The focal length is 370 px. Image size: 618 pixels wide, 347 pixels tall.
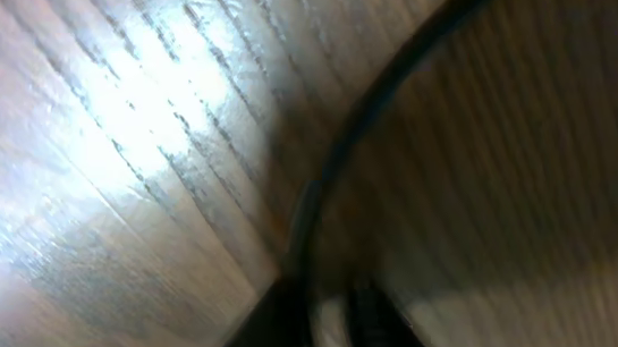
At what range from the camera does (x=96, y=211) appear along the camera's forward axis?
0.284 ft

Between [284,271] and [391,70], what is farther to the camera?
[284,271]

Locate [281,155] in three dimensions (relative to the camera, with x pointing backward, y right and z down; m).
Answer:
(-0.077, -0.006, -0.004)

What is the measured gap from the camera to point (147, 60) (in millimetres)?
69

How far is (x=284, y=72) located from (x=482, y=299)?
0.077m

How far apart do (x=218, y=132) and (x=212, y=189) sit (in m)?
0.014

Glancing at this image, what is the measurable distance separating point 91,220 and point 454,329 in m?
0.097

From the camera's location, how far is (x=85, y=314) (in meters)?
0.104

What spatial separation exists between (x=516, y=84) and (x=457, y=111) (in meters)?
0.012

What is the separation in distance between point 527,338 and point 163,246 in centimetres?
10.1

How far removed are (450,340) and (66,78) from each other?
113 millimetres

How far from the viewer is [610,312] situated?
9.5 cm

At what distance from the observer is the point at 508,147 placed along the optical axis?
0.242ft

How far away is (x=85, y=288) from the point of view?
0.099 meters

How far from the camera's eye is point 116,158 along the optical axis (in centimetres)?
8.0

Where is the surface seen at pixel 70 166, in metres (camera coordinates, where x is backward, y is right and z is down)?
(-0.081, -0.051, -0.002)

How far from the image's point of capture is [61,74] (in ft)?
0.234

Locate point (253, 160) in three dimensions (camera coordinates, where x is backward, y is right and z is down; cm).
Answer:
(-7.8, -1.2, -0.3)

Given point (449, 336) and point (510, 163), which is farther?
point (449, 336)

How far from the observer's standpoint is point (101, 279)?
0.320 feet
